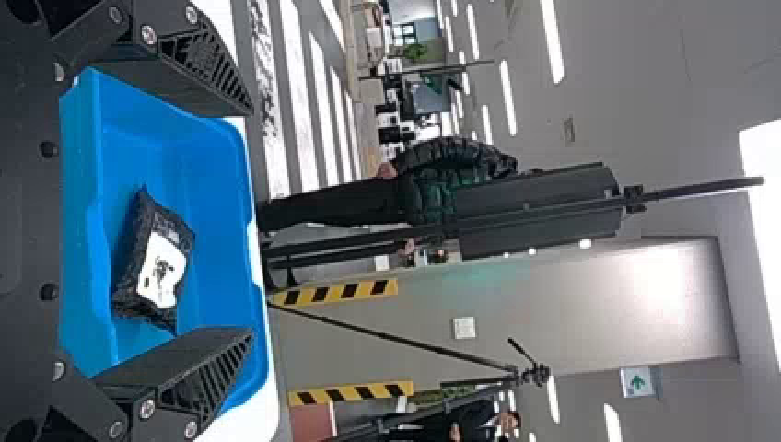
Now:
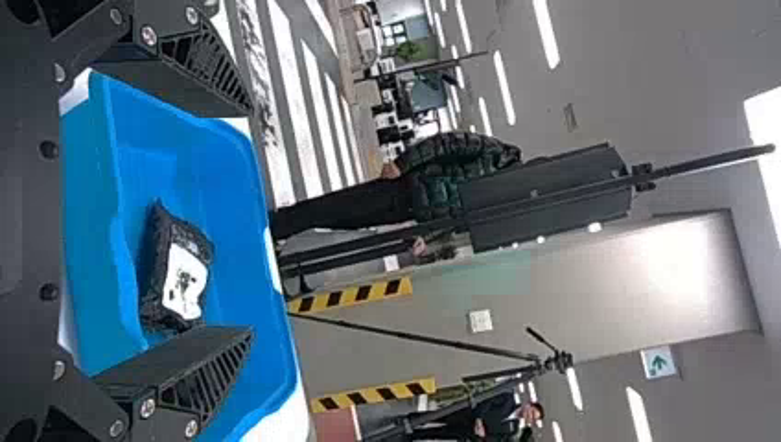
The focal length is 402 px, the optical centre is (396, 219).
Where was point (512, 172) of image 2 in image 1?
[507, 182]
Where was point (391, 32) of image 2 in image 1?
[401, 32]
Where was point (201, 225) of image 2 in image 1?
[184, 214]
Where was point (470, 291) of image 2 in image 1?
[456, 297]
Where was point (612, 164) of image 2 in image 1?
[605, 183]
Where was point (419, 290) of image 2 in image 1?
[405, 291]
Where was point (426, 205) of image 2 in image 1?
[419, 208]
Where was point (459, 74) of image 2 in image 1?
[465, 80]
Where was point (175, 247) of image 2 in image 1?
[155, 235]
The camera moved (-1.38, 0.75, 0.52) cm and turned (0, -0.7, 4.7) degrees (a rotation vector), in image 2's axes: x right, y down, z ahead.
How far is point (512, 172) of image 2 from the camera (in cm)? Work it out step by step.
Same point in image 1: (507, 182)
Lens distortion: small
With the camera's turn undone = (507, 182) rotated by (0, 0.7, -4.7) degrees = (509, 173)
Parallax in x = 509 - 512 = -3 px, too small to triangulate
Estimated depth ≈ 181.5 cm
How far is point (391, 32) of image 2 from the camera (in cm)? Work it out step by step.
Same point in image 1: (401, 32)
Lens distortion: small
With the camera's turn undone = (401, 32) rotated by (0, 0.7, -4.7) degrees = (391, 32)
Parallax in x = 391 - 391 = 0 px, too small to triangulate
Estimated depth ≈ 881.7 cm
